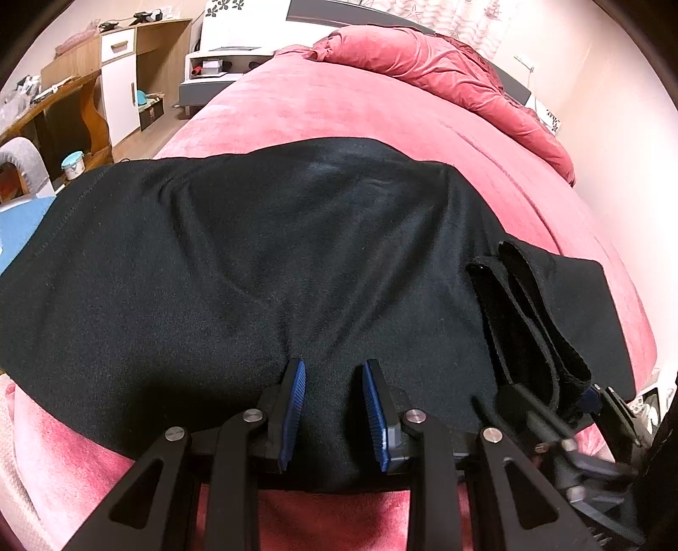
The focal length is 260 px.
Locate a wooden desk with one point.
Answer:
(91, 112)

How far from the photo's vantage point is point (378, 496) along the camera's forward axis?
101mm

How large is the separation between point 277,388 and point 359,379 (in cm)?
4.4

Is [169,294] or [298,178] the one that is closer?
[169,294]

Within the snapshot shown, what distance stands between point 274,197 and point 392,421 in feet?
0.47

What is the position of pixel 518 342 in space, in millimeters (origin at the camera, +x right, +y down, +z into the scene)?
(120, 31, 134)

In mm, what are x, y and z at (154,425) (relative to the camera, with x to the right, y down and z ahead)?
(-82, 60, 87)

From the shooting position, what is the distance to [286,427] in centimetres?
7.4

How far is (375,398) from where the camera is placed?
0.09m

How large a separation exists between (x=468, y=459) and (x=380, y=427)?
0.103 feet

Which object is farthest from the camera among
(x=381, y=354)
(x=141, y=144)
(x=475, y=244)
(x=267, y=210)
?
(x=141, y=144)

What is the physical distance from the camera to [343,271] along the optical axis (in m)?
0.14

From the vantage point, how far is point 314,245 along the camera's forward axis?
0.15 metres

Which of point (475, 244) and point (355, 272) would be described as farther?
point (475, 244)

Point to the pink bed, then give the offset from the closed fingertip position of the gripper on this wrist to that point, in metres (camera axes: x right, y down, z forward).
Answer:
(322, 106), offset (-0.016, -0.337, 0.208)

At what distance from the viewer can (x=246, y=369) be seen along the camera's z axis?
111 mm

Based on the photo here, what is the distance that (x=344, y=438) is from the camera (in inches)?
4.17

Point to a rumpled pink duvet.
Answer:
[445, 72]

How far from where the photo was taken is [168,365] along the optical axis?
10.1cm

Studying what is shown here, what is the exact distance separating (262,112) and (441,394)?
394 mm
